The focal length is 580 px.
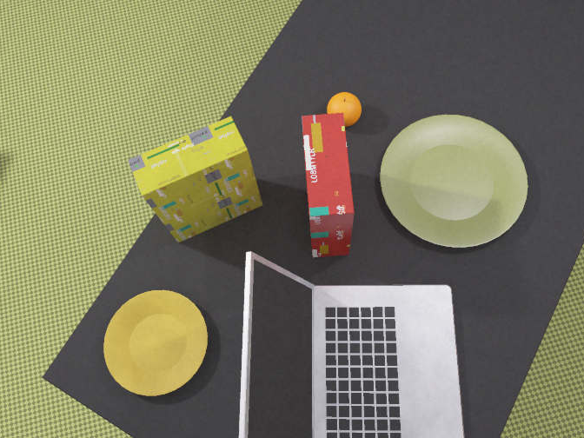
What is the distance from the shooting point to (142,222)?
6.630 ft

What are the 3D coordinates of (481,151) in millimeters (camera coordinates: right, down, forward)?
(335, -119, 1025)

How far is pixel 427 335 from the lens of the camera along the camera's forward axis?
0.914 meters

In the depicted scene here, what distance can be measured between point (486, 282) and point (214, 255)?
1.495 ft

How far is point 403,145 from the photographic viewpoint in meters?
1.029

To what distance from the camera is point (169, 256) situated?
3.264 feet

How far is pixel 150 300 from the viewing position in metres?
0.955

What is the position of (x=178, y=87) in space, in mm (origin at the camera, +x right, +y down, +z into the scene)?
(-430, -499, 2204)

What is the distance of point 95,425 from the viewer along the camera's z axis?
179.4 cm

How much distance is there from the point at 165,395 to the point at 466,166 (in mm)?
636

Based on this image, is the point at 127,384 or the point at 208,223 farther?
the point at 208,223

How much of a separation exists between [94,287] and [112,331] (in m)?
1.077

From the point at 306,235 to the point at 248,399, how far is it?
34.7 cm

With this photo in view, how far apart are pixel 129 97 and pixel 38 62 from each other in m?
0.417

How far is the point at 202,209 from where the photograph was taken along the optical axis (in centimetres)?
92.6

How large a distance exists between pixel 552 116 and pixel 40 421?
5.502ft

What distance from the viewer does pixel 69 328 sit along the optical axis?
1905 millimetres

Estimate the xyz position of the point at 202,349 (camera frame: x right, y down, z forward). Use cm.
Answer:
(-14.2, 20.7, 92.0)

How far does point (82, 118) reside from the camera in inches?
85.78
